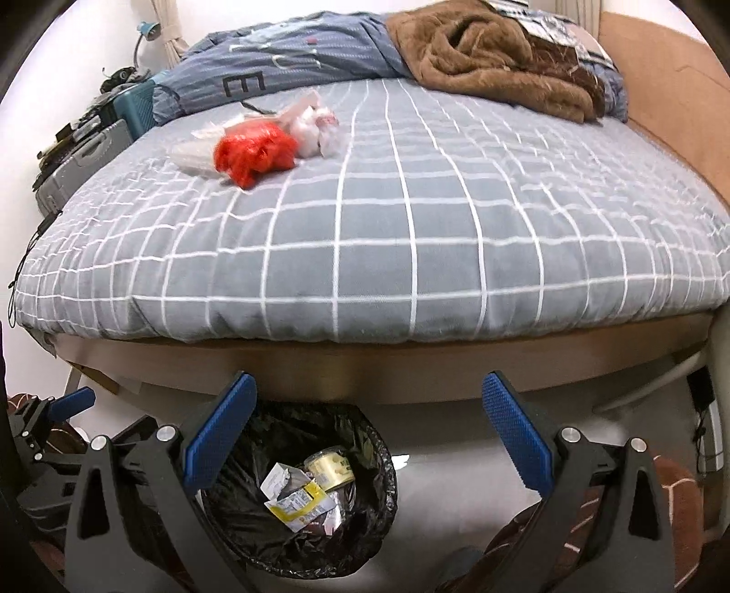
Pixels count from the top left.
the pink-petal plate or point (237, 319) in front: not in this picture
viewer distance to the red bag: 21 centimetres
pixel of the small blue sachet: not in this picture
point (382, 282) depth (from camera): 18 centimetres
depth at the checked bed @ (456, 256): 18 centimetres
